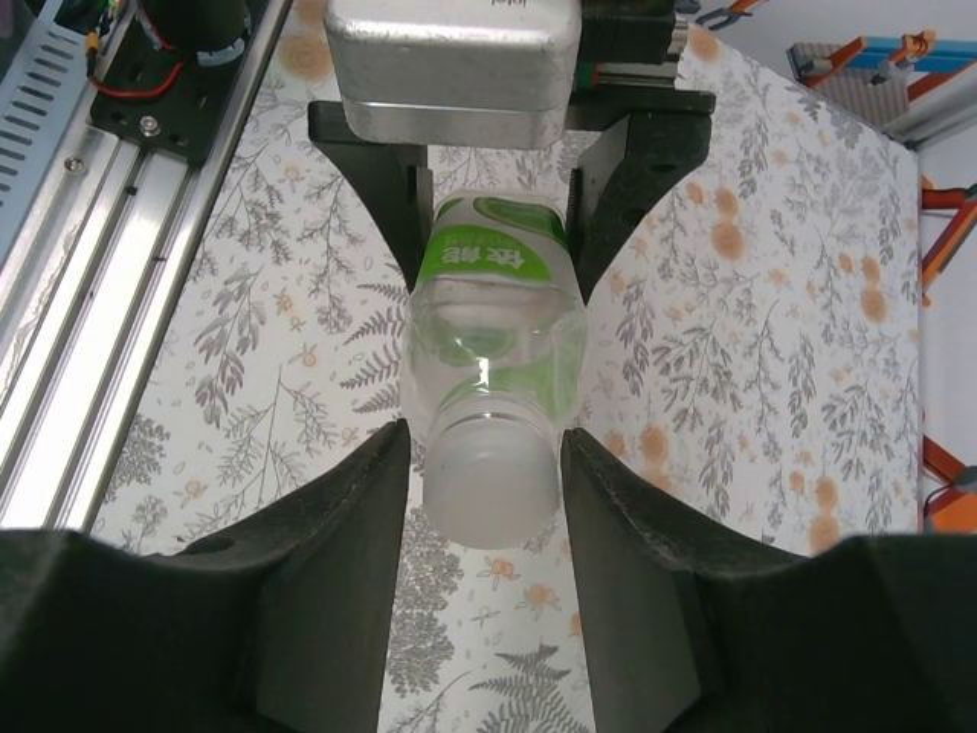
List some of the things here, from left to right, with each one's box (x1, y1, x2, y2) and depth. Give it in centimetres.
- silver metal rail: [0, 0, 290, 530]; 36.8 cm
- orange metal frame: [803, 31, 936, 96]; 66.9 cm
- orange metal frame: [907, 61, 977, 102]; 71.0 cm

